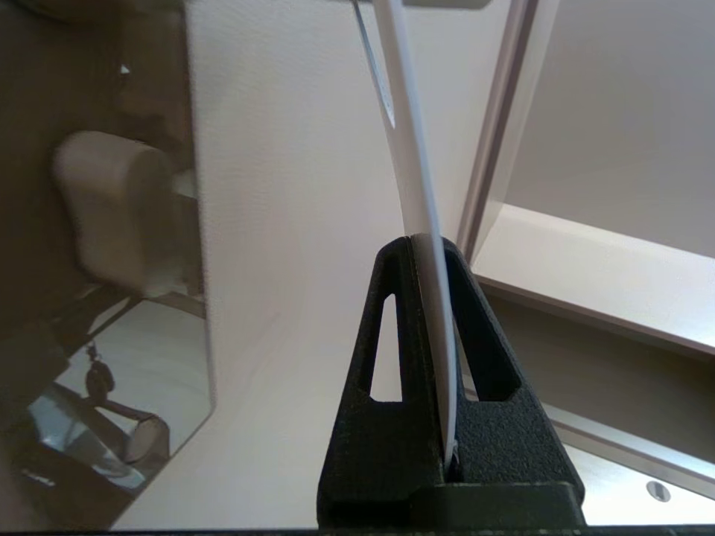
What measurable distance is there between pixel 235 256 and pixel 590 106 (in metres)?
1.21

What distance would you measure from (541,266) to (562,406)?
359mm

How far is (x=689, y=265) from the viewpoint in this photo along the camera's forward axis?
1.20 meters

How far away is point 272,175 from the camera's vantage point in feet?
0.80

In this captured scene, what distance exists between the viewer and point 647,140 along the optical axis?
1169 millimetres

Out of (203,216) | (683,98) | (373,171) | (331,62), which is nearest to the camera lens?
(203,216)

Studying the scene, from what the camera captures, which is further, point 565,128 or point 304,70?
point 565,128

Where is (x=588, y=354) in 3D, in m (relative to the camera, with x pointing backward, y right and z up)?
(-1.343, 0.647, -0.244)

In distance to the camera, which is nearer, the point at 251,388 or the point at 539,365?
the point at 251,388

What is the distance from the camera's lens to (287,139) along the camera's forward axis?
0.24m

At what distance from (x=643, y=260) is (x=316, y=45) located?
1204 mm

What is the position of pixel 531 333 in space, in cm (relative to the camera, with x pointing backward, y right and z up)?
(-139.5, 50.2, -18.9)

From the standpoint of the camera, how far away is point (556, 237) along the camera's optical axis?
1248mm

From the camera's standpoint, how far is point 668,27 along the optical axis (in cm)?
105.4

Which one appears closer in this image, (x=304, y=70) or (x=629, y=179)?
(x=304, y=70)

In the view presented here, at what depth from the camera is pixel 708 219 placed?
46.90 inches

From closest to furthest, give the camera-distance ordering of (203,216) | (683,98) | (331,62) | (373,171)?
1. (203,216)
2. (331,62)
3. (373,171)
4. (683,98)

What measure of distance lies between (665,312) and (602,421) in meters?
0.32

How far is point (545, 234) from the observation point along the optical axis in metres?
1.26

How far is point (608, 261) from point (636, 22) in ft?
1.78

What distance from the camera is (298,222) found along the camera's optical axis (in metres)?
0.28

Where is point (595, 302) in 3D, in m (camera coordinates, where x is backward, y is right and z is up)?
(-1.029, 0.509, -0.075)

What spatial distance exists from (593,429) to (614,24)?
941 millimetres
